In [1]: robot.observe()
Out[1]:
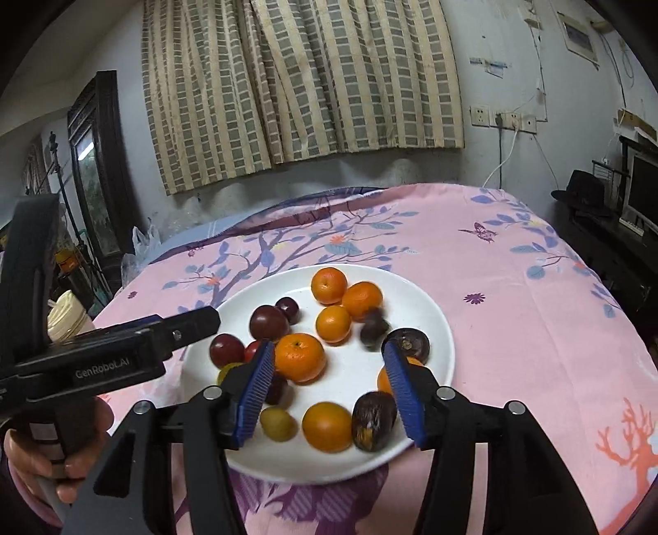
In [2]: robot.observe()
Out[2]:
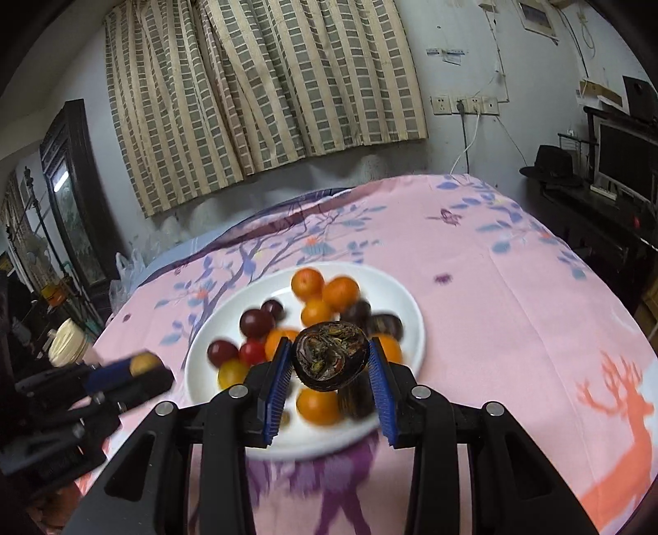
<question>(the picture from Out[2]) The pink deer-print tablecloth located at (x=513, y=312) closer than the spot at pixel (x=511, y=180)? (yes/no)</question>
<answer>yes</answer>
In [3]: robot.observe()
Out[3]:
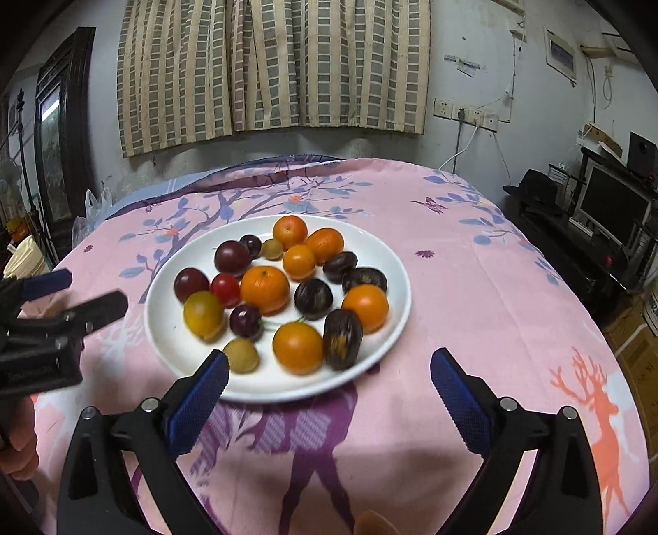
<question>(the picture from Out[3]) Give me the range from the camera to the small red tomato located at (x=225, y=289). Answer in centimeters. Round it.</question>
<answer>22cm</answer>
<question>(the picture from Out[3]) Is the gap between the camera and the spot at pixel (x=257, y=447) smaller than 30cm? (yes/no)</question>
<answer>yes</answer>
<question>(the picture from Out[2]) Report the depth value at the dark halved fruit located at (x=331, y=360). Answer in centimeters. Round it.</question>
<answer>11cm</answer>
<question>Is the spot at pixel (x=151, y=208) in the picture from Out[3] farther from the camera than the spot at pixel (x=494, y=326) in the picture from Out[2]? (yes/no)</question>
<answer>yes</answer>
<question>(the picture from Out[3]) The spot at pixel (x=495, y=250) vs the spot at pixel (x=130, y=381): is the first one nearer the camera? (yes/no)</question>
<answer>no</answer>
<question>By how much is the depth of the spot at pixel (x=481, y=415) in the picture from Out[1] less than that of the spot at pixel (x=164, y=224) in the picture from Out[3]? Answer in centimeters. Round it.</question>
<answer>33cm</answer>
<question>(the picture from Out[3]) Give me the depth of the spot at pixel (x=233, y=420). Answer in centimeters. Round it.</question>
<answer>15cm</answer>
